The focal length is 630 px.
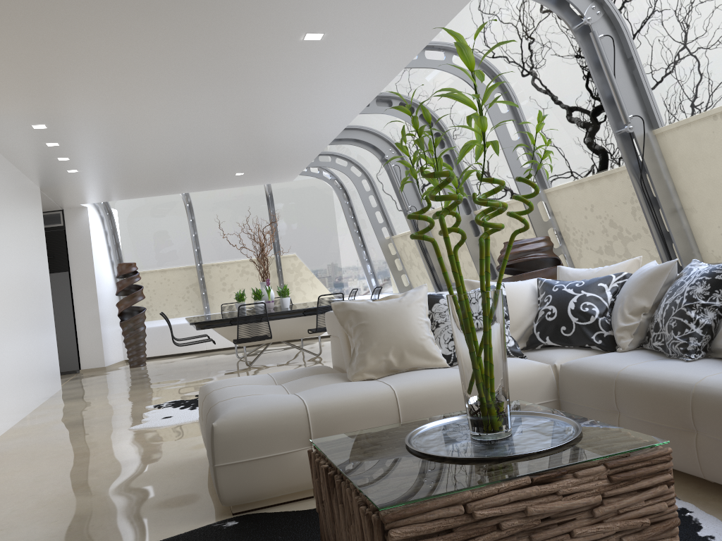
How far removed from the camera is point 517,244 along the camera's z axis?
17.9ft

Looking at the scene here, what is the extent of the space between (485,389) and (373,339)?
1439 mm

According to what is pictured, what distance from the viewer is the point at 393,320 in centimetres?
360

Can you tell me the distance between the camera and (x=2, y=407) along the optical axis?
5.92 metres

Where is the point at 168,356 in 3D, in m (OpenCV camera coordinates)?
(-3.83, 1.70, 12.41)

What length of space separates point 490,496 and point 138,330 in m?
9.97

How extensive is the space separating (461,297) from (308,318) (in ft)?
21.4

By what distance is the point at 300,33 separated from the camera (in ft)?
15.2

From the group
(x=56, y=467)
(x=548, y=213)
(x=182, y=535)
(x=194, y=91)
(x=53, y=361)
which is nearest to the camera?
(x=182, y=535)

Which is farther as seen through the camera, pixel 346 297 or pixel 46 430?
pixel 346 297

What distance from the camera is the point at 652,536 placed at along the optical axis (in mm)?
1881

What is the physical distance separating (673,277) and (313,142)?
566 cm

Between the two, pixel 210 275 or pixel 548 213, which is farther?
pixel 210 275

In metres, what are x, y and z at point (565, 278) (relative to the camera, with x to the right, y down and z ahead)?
(1.37, 0.05, 4.20)

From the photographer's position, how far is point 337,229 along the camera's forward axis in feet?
40.8

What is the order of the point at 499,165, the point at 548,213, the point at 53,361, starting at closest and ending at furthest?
the point at 548,213 < the point at 499,165 < the point at 53,361

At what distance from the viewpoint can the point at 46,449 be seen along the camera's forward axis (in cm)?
493

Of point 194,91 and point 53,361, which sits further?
point 53,361

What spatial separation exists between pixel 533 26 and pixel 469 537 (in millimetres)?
4853

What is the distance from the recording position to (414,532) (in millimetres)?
1670

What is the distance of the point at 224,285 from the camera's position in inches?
491

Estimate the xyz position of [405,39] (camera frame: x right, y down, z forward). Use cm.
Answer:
(36, -184, 499)

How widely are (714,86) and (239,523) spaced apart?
410 centimetres
